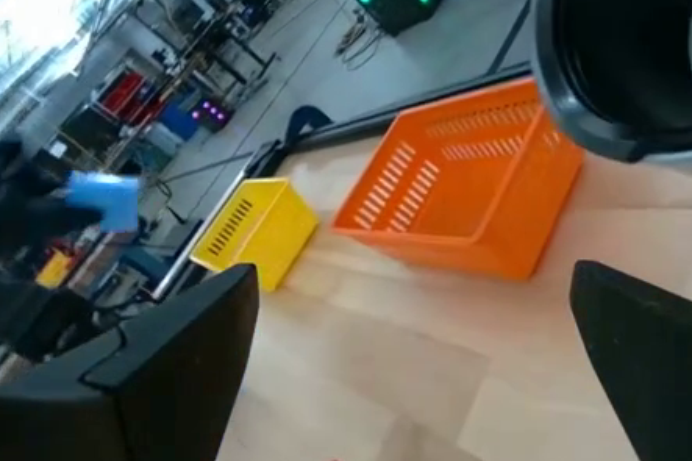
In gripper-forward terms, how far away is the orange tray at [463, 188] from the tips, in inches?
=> 9.9
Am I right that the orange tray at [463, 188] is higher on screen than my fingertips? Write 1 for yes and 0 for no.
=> 1
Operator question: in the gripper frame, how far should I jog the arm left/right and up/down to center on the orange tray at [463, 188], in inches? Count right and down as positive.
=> +2.1, +2.6
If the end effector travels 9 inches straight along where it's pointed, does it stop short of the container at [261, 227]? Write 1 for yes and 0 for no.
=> 1
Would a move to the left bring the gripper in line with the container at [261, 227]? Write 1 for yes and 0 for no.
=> 1
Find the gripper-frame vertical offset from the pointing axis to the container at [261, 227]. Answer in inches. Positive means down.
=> +5.4
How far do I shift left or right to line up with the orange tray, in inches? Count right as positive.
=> +2.1
